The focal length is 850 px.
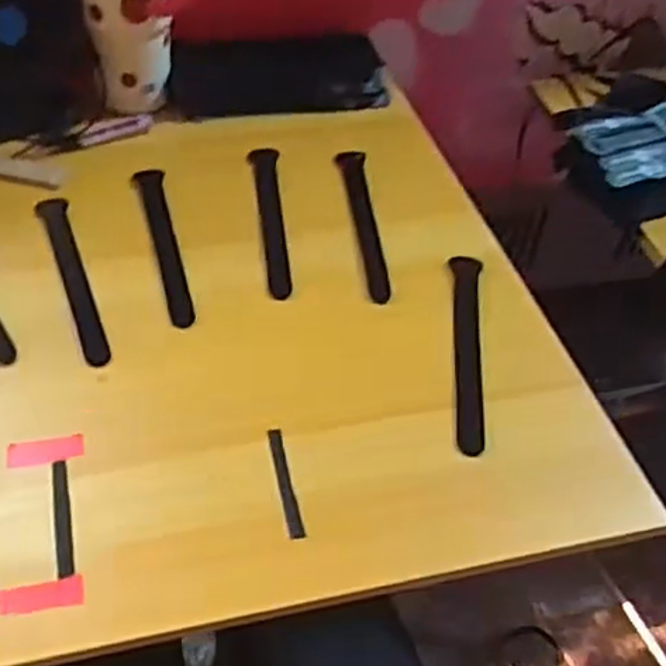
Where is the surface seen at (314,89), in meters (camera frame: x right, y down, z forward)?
(-0.020, -0.232, 0.841)

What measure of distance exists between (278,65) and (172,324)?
1.087 ft

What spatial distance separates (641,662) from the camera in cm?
101.6

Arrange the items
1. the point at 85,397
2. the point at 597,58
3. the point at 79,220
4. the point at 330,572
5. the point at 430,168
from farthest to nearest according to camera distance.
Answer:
the point at 597,58
the point at 430,168
the point at 79,220
the point at 85,397
the point at 330,572

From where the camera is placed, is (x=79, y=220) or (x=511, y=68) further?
(x=511, y=68)

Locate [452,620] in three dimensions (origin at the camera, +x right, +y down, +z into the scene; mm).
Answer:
(148, 360, 1039)

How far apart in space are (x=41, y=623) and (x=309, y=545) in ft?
0.532

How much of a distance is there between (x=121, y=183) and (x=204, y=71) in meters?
0.158

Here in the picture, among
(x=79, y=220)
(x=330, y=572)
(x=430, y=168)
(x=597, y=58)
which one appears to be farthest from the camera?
(x=597, y=58)

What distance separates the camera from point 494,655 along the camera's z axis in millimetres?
1036

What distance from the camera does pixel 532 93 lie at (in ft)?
3.345

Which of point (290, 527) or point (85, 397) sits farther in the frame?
point (85, 397)

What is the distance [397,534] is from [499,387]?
14.2cm

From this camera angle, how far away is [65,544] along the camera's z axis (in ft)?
1.611

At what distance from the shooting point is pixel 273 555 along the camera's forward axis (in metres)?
0.503

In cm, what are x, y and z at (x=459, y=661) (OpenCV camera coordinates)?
(15.6, 40.7, 102.5)

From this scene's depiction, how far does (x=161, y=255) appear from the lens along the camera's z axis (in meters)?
0.681

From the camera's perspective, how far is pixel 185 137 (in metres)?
0.795

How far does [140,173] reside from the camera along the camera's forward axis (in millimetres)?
752

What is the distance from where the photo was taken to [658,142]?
2.706 feet

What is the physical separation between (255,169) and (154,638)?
1.435ft

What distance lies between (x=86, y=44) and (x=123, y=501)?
18.81 inches

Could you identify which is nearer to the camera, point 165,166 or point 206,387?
point 206,387
